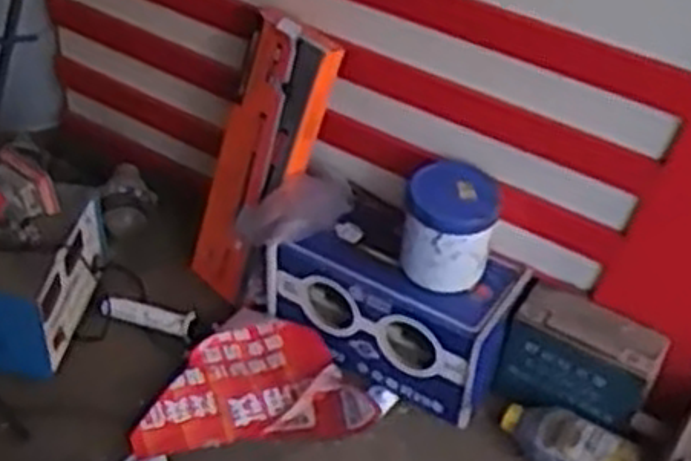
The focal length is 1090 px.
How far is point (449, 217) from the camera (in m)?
1.37
